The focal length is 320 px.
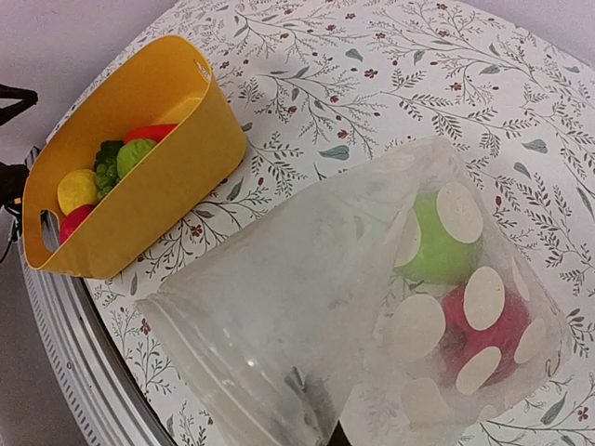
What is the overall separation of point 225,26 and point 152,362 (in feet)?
1.833

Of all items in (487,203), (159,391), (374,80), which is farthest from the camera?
(374,80)

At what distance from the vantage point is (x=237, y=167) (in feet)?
1.207

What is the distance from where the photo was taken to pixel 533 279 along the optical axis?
22.7 centimetres

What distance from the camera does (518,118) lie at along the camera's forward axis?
0.285m

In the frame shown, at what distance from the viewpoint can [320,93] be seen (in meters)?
0.373

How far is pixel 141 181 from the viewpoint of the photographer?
0.268 metres

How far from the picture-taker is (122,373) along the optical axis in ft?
1.045

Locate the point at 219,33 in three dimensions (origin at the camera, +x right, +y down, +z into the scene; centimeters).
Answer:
(-14.4, -34.1, 49.7)

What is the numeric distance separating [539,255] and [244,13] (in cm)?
59.6

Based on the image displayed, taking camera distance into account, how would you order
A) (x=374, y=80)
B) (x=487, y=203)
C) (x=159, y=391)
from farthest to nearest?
(x=374, y=80) → (x=159, y=391) → (x=487, y=203)

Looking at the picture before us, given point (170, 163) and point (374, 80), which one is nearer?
point (170, 163)

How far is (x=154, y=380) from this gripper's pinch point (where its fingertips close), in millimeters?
296

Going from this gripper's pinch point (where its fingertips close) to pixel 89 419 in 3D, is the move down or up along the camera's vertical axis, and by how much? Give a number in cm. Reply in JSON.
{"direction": "down", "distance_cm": 21.7}

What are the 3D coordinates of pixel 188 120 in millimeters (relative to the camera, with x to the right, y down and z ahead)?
(-97, -88, 257)

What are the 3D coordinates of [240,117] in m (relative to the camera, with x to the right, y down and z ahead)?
(-0.077, -0.136, 0.397)

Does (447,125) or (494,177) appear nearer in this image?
(494,177)

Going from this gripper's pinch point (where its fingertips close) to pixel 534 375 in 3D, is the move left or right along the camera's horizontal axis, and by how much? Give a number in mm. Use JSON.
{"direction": "right", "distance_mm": 210}

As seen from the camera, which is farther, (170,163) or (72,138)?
(72,138)

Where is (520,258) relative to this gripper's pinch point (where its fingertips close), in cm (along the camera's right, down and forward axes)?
(19.9, -1.8, 14.5)

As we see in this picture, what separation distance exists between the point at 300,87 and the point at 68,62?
64.0cm

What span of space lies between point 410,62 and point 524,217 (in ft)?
0.769

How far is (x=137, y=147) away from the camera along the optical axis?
33.8cm

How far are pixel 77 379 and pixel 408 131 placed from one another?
53.7 centimetres

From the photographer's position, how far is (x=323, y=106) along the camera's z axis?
36.4cm

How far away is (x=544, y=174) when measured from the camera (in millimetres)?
257

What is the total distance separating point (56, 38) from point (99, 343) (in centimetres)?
69.1
